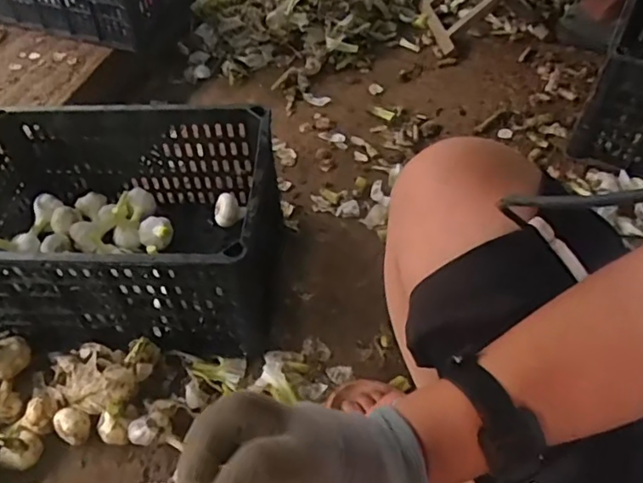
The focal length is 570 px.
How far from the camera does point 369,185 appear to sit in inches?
41.67

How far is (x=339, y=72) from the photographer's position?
4.323 ft

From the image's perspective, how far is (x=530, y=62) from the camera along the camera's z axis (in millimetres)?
1328

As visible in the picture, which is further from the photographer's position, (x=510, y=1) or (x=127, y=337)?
(x=510, y=1)

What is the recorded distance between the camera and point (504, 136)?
3.794ft

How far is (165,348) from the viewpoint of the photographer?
814mm

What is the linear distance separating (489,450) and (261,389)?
49.7cm

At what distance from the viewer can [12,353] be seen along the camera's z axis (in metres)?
0.794

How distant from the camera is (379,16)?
56.65 inches

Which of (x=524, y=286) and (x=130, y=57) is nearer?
(x=524, y=286)

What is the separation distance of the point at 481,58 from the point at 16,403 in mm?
1166

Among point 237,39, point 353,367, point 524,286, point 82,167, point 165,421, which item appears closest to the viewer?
point 524,286

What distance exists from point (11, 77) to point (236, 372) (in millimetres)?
787

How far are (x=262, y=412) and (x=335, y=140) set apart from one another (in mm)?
902

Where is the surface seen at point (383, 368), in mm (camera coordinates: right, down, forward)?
(90, 184, 824)

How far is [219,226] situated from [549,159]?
64.8 centimetres

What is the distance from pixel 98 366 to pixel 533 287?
25.08 inches

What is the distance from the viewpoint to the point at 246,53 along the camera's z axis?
1.312 m

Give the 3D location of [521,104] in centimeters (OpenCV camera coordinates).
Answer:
(42.7, -29.4, 122.8)

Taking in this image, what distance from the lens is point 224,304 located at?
0.730 m

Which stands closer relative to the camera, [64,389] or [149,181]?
[64,389]

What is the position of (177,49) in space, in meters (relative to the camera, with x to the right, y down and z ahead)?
(-0.340, -0.453, 1.329)

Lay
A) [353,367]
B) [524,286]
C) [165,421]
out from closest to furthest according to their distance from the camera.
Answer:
[524,286] < [165,421] < [353,367]
